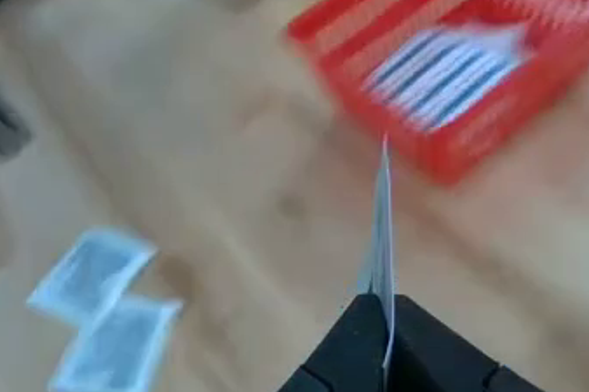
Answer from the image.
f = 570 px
the thin white packet at 86,283 depth estimate	29.1 cm.
the thin white packet at 86,283 width estimate	5.2 cm.
